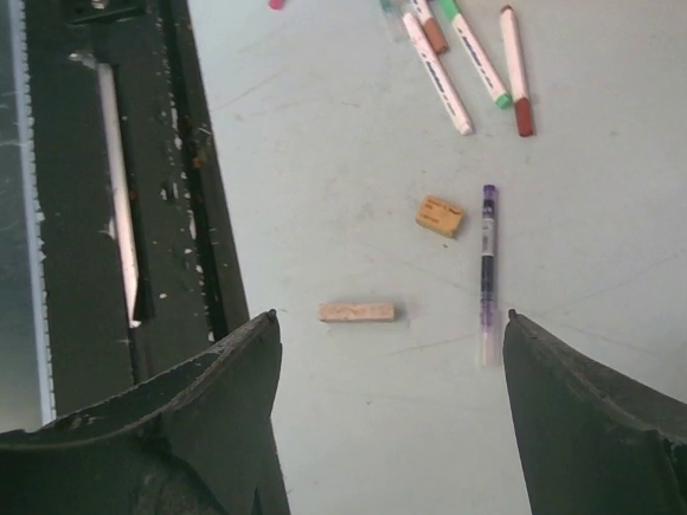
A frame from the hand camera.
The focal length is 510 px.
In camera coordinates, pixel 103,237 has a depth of 16.4 inches.
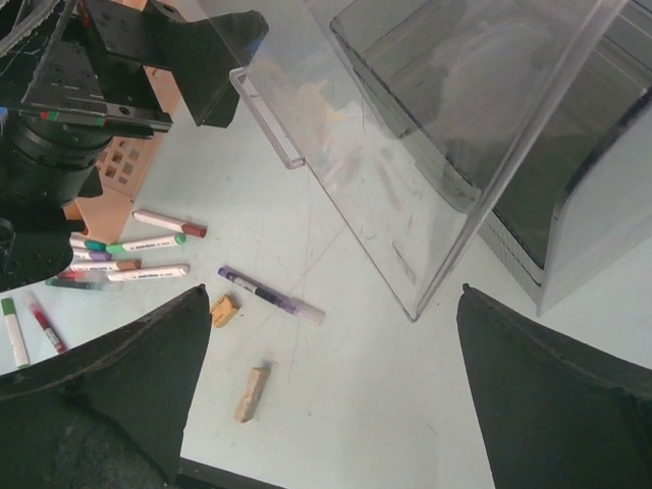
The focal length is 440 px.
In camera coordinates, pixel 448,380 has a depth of 15.1 inches.
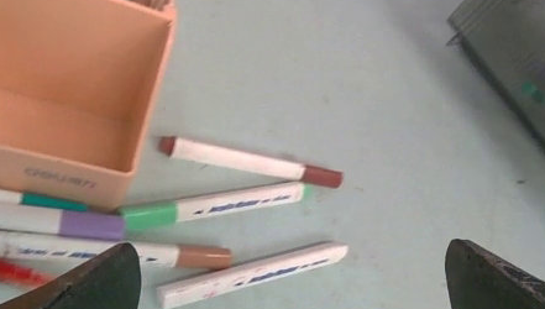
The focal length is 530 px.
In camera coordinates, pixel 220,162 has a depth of 12.9 inches.
